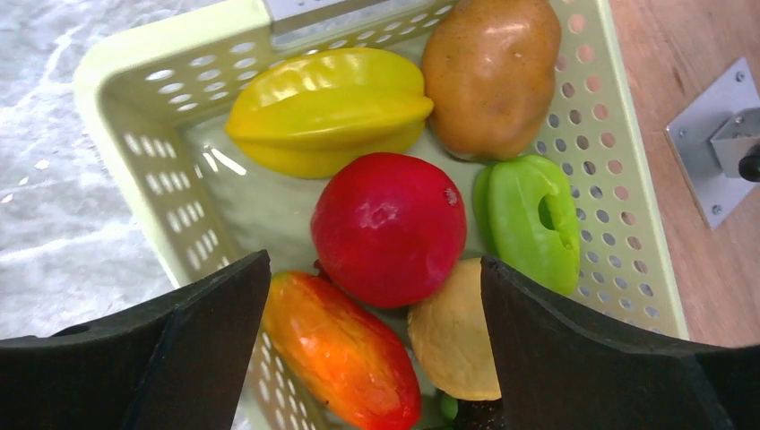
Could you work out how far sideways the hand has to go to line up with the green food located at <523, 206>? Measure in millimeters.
Right: 80 mm
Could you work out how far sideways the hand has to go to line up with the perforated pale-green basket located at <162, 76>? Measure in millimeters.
Left: 72 mm
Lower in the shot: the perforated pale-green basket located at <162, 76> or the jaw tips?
The jaw tips
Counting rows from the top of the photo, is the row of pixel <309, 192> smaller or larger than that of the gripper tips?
Smaller
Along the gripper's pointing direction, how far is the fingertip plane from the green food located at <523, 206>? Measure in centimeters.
5.8 cm
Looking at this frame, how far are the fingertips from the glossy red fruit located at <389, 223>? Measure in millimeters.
20 mm
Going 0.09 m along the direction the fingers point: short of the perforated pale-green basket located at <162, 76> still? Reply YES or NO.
NO
